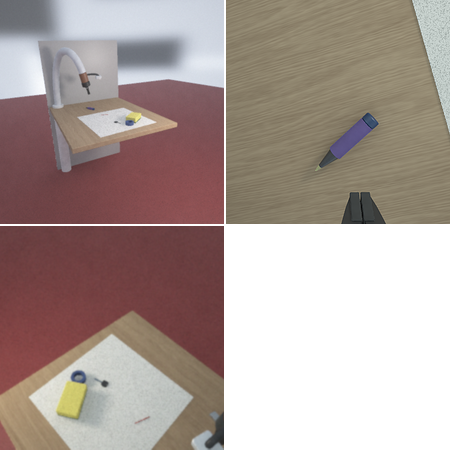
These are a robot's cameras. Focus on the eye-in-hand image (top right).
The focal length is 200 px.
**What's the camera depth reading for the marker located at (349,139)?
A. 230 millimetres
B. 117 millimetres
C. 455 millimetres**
A

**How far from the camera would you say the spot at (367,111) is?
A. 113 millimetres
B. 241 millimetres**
B

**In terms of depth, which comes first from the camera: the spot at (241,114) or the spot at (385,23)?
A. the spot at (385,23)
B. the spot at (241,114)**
A

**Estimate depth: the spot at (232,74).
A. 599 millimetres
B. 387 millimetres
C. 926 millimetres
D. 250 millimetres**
D

